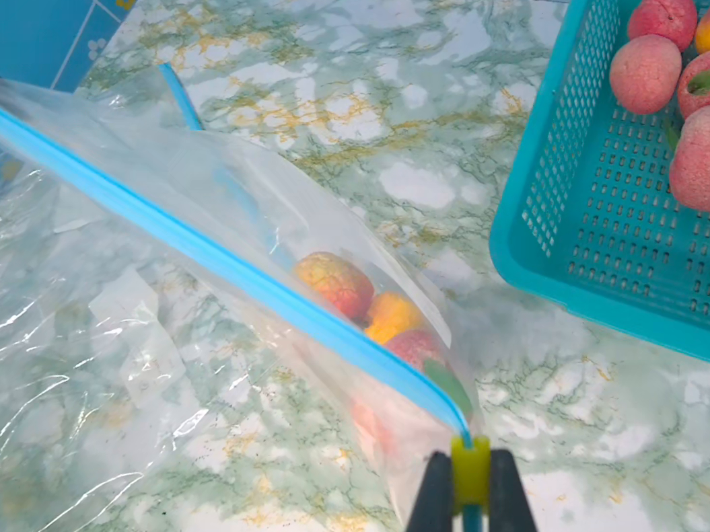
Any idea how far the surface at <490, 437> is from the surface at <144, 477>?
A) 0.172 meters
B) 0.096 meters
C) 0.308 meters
C
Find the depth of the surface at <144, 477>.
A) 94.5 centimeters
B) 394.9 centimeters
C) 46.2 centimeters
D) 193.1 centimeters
C
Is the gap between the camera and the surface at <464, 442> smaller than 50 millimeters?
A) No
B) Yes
A
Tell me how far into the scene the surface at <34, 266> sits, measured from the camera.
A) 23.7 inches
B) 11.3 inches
A
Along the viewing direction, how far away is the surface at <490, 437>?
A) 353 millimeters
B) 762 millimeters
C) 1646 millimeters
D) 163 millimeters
A
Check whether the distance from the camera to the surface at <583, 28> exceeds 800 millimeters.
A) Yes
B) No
B
